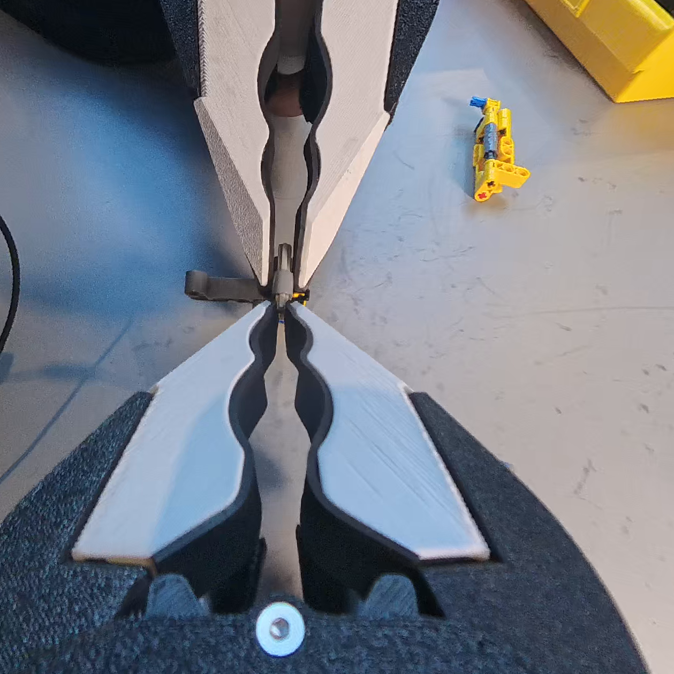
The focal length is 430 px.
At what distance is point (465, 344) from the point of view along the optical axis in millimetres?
206

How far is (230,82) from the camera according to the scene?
137 mm

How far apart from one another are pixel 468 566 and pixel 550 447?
14.4 cm

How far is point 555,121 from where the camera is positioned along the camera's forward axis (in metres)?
0.306

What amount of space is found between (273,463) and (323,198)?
0.317 ft

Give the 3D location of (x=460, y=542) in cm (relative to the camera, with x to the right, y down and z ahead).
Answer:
(1.8, 3.2, 6.7)

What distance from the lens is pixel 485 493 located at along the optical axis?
2.98 inches

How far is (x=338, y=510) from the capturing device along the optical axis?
0.228 ft

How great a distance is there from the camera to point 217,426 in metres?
0.083

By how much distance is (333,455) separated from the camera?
0.080 metres

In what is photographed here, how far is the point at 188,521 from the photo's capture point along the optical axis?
64mm

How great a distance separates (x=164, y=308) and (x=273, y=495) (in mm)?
89

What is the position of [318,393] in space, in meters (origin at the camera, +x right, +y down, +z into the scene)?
(-0.005, 0.014, 0.100)

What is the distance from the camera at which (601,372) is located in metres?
0.216

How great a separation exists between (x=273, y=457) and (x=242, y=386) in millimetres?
73

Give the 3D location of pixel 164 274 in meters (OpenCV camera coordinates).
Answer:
(-0.078, -0.027, 0.184)
